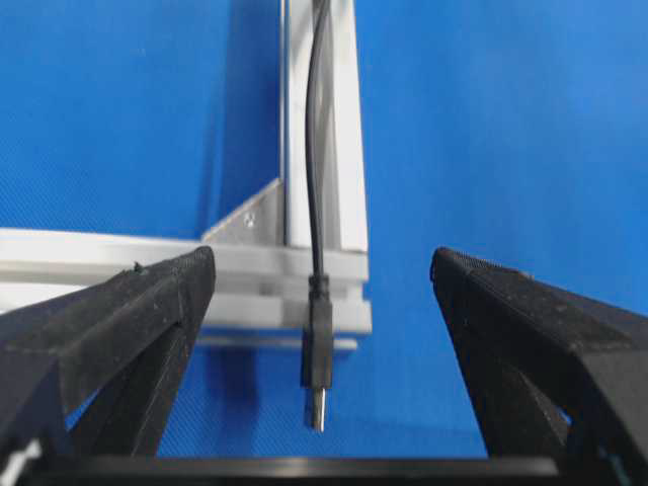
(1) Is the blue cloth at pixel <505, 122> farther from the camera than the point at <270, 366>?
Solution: yes
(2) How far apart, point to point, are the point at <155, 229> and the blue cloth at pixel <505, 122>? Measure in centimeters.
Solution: 17.7 centimeters
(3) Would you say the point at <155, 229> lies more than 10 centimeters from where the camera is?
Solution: yes
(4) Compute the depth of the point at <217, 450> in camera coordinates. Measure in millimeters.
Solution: 220 millimeters
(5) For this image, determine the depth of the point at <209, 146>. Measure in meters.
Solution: 0.271 meters
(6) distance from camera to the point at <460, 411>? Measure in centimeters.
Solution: 24.5 centimeters
